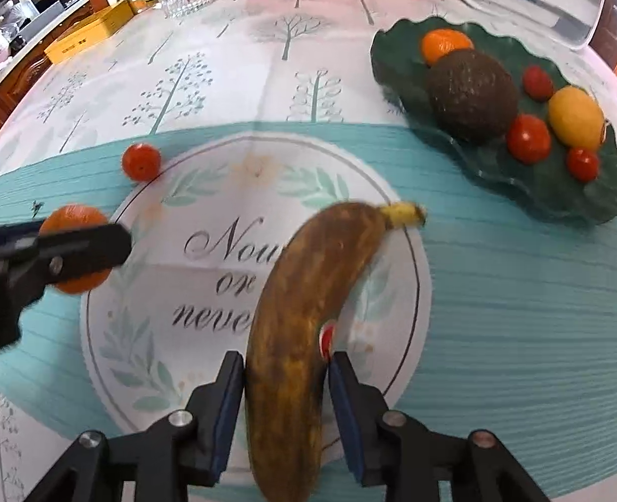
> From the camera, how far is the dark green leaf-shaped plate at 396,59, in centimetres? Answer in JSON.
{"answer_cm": 20.1}
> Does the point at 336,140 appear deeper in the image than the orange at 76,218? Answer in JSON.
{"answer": true}
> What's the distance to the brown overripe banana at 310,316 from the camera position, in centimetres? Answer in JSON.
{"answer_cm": 10.9}
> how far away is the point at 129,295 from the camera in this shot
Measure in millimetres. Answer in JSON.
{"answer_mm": 155}
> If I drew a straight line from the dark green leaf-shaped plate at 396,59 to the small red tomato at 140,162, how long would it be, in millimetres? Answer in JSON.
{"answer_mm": 202}
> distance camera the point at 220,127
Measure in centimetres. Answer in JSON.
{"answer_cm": 20.4}
